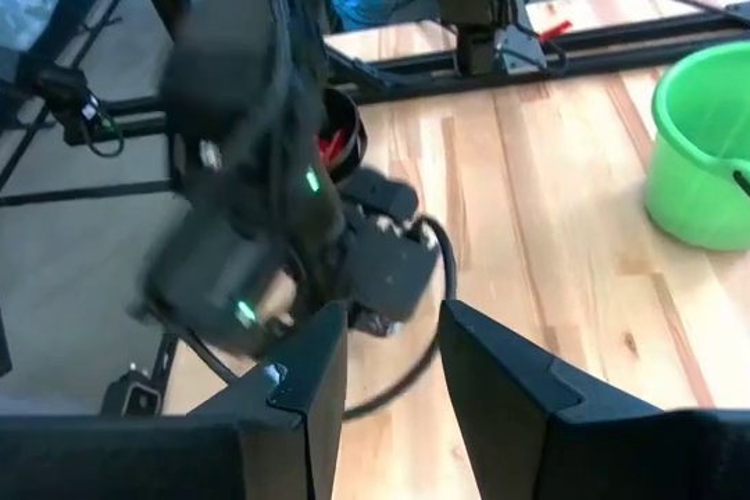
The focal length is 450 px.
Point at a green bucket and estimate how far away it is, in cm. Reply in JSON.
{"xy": [727, 189], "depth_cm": 34.0}
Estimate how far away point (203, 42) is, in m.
0.206
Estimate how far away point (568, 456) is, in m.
0.054
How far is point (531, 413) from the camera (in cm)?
6.3
